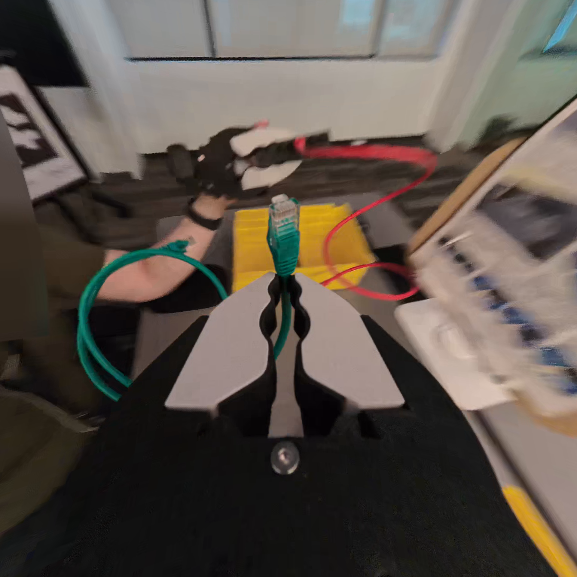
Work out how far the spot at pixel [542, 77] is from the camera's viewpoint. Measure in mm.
2876 millimeters
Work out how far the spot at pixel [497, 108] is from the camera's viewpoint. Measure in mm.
3007 millimeters
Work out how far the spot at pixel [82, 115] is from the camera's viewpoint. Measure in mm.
1973 millimeters
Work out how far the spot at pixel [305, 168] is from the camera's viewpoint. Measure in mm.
2508 millimeters
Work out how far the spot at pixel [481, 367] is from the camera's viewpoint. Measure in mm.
464 millimeters
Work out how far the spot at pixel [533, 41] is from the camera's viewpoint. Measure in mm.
2616 millimeters
